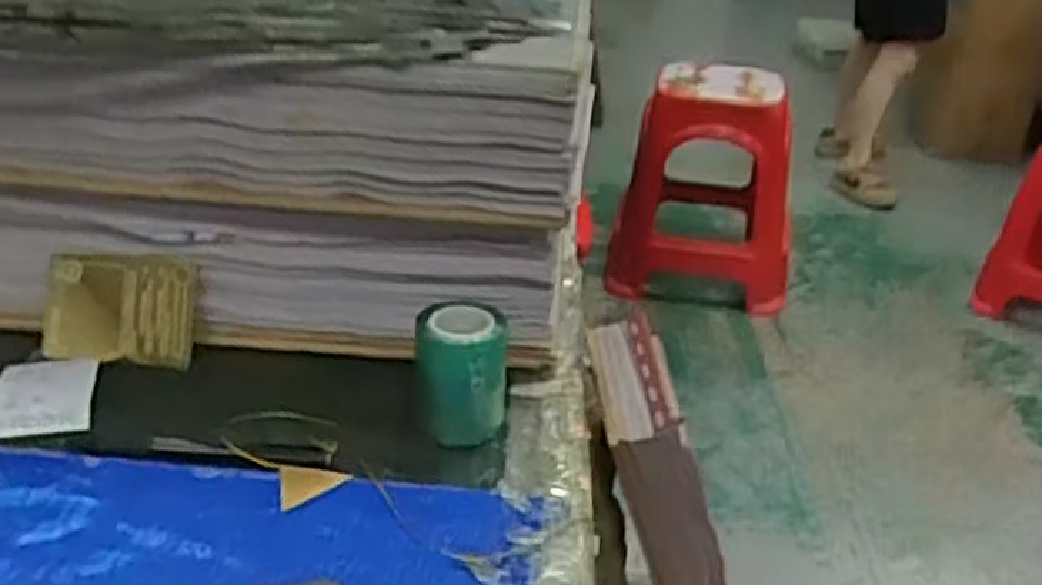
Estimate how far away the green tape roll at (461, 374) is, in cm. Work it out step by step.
Opposite edges: (461, 301), (461, 447)
Real size: about 8.0 cm
Size in pixels = 447 - 301 = 146 px
Focal length: about 1030 px
Depth = focal length * real size / size in pixels = 1030 * 8.0 / 146 = 56.4 cm
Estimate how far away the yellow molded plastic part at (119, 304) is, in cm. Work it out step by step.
Opposite edges: (43, 314), (195, 313)
Real size: about 9.0 cm
Size in pixels = sqrt((195 - 43)^2 + (314 - 313)^2) = 152 px
Depth = focal length * real size / size in pixels = 1030 * 9.0 / 152 = 61.0 cm
